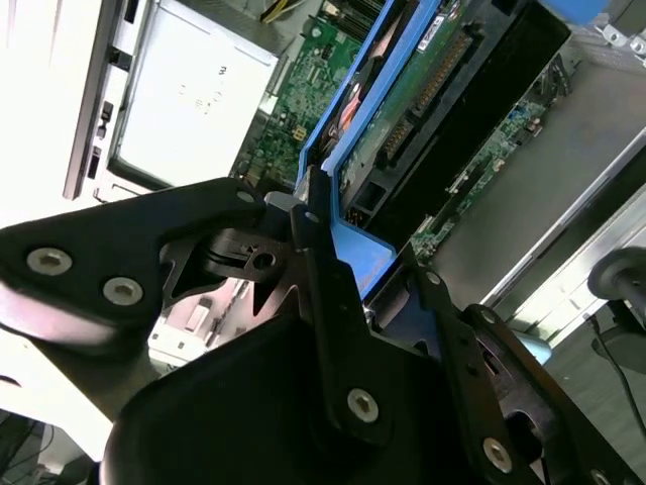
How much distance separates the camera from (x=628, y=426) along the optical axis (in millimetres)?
2020

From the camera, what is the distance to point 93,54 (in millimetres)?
236

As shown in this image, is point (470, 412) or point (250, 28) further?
point (250, 28)

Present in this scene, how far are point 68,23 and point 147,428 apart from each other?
0.861 ft

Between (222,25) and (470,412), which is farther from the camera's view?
(222,25)

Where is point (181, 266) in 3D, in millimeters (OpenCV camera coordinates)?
(-33, 6, 95)

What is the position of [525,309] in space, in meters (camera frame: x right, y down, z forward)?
(0.285, 0.097, 0.556)

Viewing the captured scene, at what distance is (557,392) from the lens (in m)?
0.099

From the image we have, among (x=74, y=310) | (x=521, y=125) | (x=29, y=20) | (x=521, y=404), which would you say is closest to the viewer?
(x=74, y=310)

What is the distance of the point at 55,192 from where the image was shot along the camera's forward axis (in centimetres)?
28.8

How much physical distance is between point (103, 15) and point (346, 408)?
0.258m

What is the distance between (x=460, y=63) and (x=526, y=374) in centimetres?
8.8

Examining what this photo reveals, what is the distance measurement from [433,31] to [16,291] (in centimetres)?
12.7

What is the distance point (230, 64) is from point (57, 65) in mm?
105

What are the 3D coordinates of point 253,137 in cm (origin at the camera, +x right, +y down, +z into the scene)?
(-7.2, -10.8, 42.2)

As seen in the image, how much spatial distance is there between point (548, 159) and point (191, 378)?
388 mm

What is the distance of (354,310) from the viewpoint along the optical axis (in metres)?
0.086

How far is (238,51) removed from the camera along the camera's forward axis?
0.248 meters

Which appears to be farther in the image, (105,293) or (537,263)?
(537,263)

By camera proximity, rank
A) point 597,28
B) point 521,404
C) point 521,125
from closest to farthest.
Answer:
point 521,404 < point 597,28 < point 521,125

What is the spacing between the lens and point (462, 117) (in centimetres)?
12.1

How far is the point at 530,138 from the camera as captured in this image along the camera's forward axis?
0.405m

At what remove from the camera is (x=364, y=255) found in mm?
134
